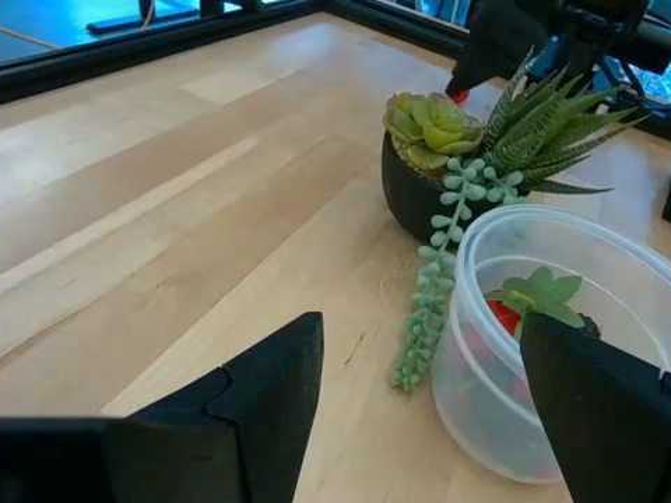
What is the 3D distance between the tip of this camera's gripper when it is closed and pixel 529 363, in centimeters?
2.7

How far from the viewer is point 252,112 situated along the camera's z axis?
40.9cm

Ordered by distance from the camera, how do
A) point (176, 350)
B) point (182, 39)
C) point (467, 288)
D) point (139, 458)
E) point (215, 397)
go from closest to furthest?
point (139, 458) < point (215, 397) < point (467, 288) < point (176, 350) < point (182, 39)

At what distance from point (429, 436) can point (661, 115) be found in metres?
0.553

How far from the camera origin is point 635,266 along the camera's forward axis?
7.45 inches

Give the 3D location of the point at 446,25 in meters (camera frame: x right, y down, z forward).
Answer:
(0.170, -0.344, 0.678)

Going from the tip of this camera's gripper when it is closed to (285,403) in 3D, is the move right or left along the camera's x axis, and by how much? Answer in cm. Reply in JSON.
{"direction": "left", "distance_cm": 2.8}

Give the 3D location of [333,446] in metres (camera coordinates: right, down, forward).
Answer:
(-0.001, 0.086, 0.199)

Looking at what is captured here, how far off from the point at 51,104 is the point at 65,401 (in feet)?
0.862

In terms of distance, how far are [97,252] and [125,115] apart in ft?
0.513

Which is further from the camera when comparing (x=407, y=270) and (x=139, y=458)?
(x=407, y=270)

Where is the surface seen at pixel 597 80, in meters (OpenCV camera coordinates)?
(0.344, -0.225, 0.565)

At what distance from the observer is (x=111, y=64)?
0.421 metres

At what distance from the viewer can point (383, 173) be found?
0.303 meters

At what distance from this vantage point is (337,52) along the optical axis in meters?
0.557

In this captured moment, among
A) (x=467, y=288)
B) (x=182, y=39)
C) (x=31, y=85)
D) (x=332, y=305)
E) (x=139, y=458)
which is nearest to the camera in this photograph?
(x=139, y=458)

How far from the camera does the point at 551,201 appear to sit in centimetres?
38.4

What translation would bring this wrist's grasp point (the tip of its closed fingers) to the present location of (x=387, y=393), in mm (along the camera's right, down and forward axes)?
(7, 50, 114)

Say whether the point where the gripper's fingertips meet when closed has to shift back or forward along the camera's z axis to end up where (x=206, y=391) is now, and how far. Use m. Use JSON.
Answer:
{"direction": "back", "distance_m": 0.039}

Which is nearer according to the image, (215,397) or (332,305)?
(215,397)

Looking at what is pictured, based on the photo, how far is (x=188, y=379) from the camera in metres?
0.213

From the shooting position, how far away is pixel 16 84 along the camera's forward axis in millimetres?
363

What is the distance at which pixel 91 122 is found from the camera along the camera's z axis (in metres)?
0.354

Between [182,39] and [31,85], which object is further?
[182,39]

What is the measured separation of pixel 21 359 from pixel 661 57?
36.04 inches

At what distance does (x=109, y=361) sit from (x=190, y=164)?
0.167 meters

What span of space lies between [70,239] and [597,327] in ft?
0.929
